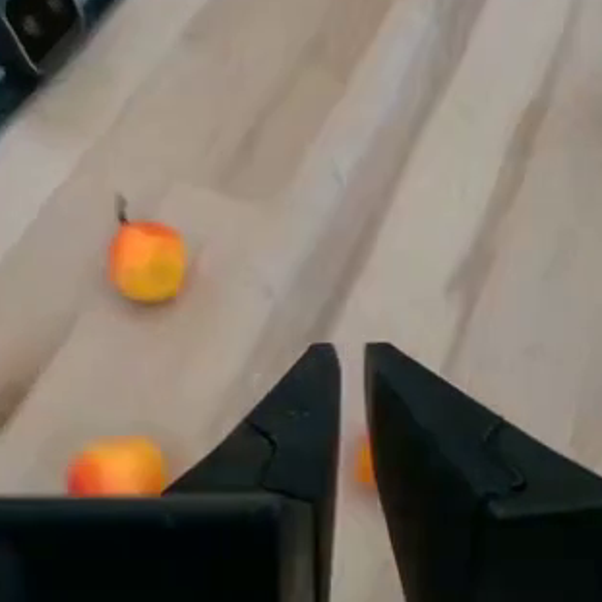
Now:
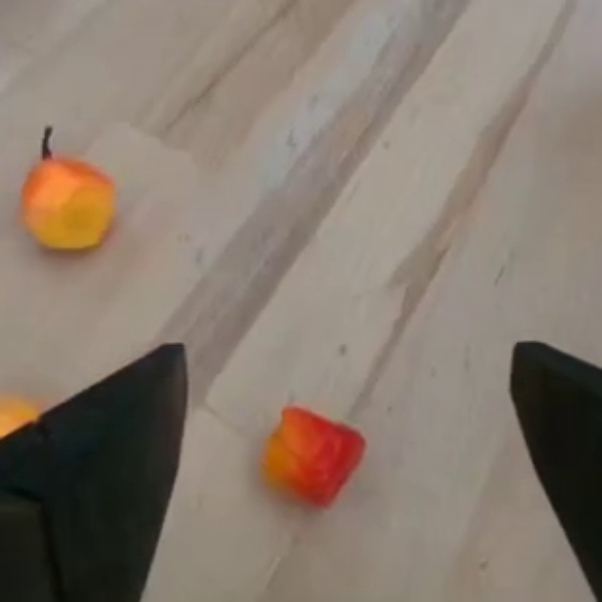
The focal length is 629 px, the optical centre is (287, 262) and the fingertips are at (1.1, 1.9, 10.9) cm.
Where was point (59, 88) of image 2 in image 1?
[123, 158]
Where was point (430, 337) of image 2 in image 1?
[492, 334]
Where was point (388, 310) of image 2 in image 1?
[448, 315]
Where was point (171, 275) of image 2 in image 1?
[246, 311]
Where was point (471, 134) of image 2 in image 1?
[502, 138]
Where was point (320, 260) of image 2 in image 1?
[377, 278]
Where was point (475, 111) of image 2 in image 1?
[502, 115]
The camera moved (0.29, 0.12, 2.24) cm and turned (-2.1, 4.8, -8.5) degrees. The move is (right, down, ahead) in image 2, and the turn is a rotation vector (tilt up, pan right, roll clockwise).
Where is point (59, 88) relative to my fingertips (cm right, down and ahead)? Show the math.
In image 1: (123, 158)
Lens distortion: small
Corrected for the turn = (123, 158) rotated by (2.1, -4.8, 8.5) degrees = (84, 103)
Shift in x = 84 - 59 = 25 px
Pixels from centre = 84 - 287 = -203 px
Depth = (focal length * move right - pixels from centre * move ahead) / shift = (629 * 0.29 - (-203) * 2.24) / 25 = (182.41 - (-454.72)) / 25 = 637.13 / 25 = 25.5 cm
Right of the camera = (x - centre x) * depth / focal length = (59 - 287) * 25.5 / 629 = -9.2 cm
Down from the camera = (y - centre y) * depth / focal length = (88 - 262) * 25.5 / 629 = -7.1 cm
From the fingertips = (right, down, depth) - fingertips = (-9.2, -7.1, 25.5) - (1.1, 1.9, 10.9) = (-10.3, -9.0, 14.6) cm
Between the fingers? no
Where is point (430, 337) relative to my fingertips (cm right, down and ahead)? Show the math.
In image 1: (492, 334)
Lens distortion: small
Corrected for the turn = (492, 334) rotated by (2.1, -4.8, 8.5) degrees = (424, 334)
Shift in x = 424 - 430 = -6 px, too small to triangulate
Depth by eye ~ 22.5 cm
Right of the camera = (x - centre x) * depth / focal length = (430 - 287) * 22.5 / 629 = 5.1 cm
Down from the camera = (y - centre y) * depth / focal length = (337 - 262) * 22.5 / 629 = 2.7 cm
From the fingertips = (right, down, depth) - fingertips = (5.1, 2.7, 22.5) - (1.1, 1.9, 10.9) = (4.0, 0.8, 11.6) cm
Between the fingers? no
